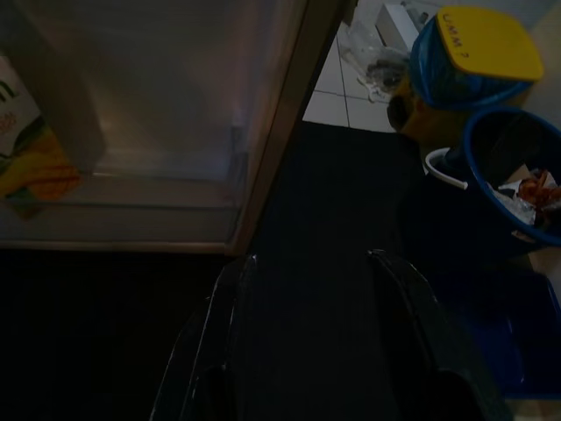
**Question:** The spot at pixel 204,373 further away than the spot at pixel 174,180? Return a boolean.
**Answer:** False

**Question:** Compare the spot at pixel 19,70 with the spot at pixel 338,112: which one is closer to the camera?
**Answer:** The spot at pixel 19,70

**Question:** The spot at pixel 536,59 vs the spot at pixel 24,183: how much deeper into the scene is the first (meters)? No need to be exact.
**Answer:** 0.55m

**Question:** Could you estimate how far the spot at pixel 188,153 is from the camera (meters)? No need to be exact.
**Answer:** 0.45m

